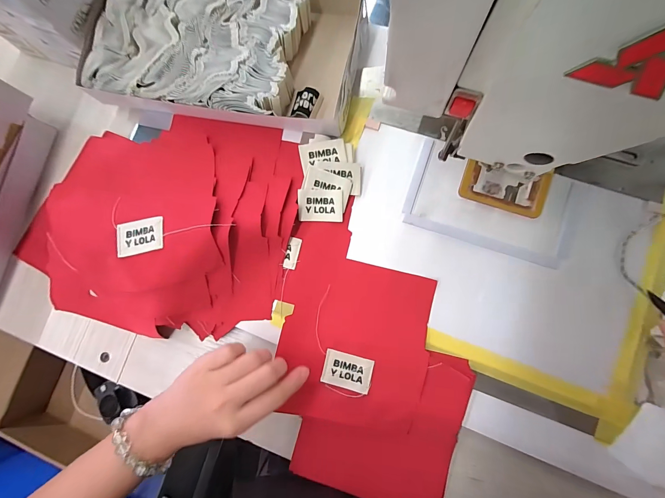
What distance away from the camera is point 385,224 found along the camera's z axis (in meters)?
0.322

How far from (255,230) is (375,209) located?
13.2 centimetres

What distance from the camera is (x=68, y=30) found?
1.113ft

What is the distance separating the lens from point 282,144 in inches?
13.55

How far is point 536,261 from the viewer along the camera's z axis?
30.3 centimetres

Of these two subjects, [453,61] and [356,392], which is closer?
[453,61]

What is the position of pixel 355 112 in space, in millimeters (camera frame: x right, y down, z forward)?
(26, -156, 336)

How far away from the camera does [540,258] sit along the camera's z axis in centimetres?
30.2

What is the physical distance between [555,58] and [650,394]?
0.342 m

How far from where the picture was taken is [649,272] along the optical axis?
0.956ft

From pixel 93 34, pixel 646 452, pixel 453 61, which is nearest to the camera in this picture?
pixel 453 61

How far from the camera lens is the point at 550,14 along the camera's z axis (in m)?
0.112

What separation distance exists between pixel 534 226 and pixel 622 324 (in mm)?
124

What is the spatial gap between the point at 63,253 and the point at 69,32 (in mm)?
257

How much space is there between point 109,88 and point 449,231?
42.2 centimetres

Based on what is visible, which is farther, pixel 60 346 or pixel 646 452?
pixel 60 346

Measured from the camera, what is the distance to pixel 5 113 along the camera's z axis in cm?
34.6

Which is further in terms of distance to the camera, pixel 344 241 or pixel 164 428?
pixel 344 241

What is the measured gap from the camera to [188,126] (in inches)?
14.16

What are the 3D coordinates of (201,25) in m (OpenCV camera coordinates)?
(-0.150, -0.256, 0.336)

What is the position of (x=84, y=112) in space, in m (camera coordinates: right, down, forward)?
(-0.343, -0.188, 0.406)

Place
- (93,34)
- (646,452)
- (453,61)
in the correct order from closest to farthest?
1. (453,61)
2. (646,452)
3. (93,34)

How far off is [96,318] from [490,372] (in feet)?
1.483
